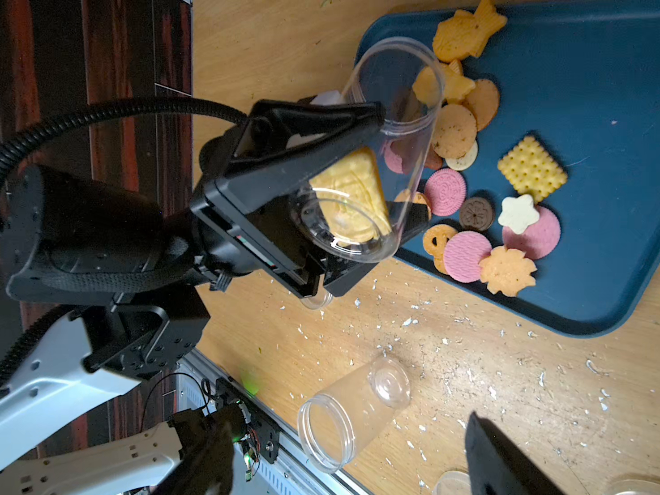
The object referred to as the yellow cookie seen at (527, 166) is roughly 5 cm long.
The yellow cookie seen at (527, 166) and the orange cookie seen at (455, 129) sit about 7 cm from each other.
